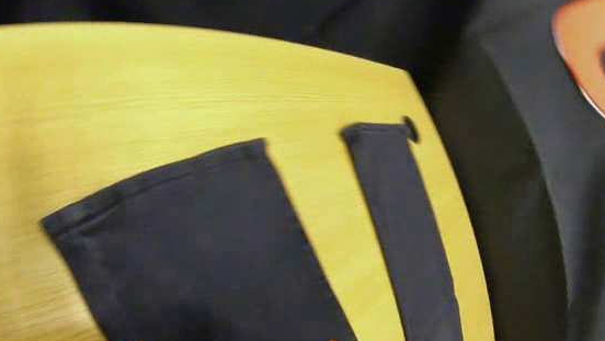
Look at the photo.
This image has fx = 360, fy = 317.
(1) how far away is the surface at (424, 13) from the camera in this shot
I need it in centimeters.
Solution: Depth: 65 centimeters.
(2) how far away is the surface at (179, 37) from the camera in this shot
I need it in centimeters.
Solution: Depth: 26 centimeters.
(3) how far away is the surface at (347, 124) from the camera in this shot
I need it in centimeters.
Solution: Depth: 38 centimeters.
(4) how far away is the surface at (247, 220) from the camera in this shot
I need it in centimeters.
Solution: Depth: 23 centimeters.
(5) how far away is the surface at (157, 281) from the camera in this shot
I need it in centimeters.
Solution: Depth: 17 centimeters.
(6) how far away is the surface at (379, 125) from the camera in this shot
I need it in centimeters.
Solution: Depth: 43 centimeters.
